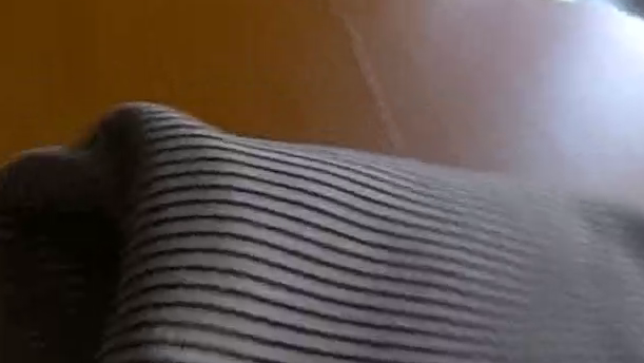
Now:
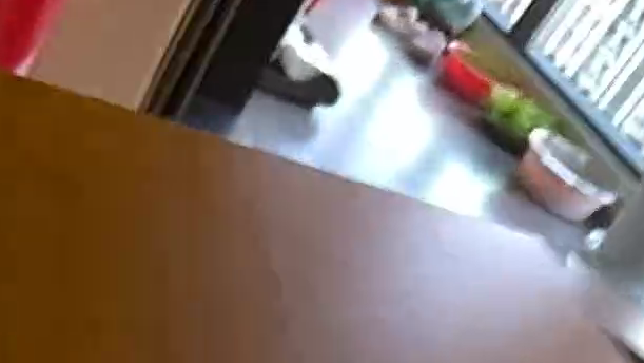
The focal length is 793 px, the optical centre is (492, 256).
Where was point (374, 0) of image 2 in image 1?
out of view
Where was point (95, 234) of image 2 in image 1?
[141, 31]
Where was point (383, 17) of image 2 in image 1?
out of view
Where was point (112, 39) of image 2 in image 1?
out of view
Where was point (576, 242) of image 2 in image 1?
out of view
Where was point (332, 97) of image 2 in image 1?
out of view
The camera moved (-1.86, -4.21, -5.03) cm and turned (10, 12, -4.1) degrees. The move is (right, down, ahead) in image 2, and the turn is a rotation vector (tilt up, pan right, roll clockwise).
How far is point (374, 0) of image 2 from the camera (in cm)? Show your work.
In image 1: out of view, so can't triangulate
Depth: about 322.3 cm
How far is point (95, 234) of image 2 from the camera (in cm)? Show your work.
In image 1: (141, 31)
Lens distortion: too large to triangulate
Depth: about 30.2 cm
